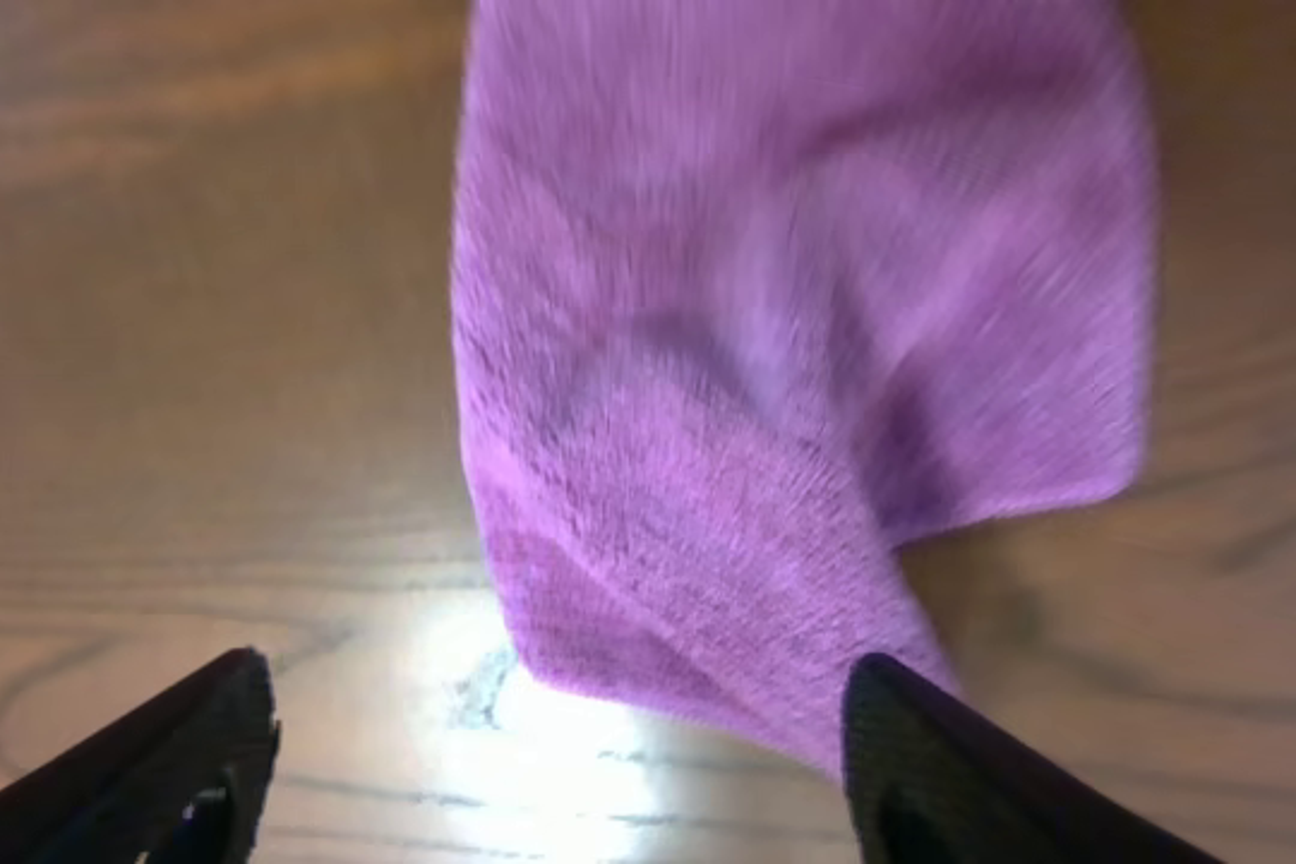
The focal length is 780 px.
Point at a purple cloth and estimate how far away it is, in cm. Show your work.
Location: (805, 195)
Edge pixels: (459, 387), (1143, 387)
Span in the image = 1143 − 459 = 684 px
Physical span ≈ 18.3 cm
Distance = focal length × physical span ÷ span in the image = 780 × 18.3 ÷ 684 = 20.9 cm
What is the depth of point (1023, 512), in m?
0.209
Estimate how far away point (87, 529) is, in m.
0.302
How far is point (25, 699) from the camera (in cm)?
32.4
